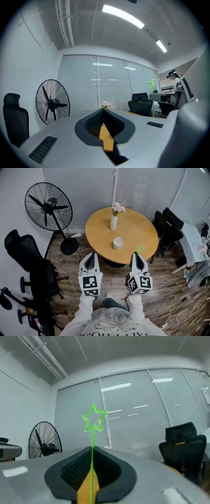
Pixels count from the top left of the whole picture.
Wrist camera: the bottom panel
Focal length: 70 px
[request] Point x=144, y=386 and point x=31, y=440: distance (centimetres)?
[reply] 231.3
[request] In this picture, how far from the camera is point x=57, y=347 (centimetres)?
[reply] 115.9
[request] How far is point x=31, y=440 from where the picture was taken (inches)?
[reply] 34.8
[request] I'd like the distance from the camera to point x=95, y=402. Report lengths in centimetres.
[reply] 138.9
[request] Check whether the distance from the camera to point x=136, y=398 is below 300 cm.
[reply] Yep.
